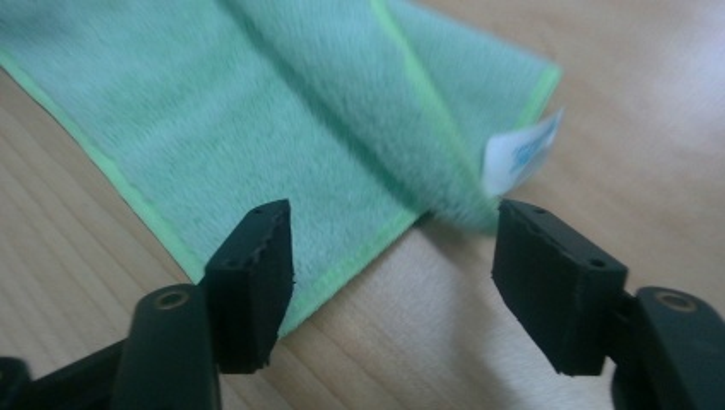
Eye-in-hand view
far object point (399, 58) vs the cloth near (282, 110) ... The cloth near (282, 110).
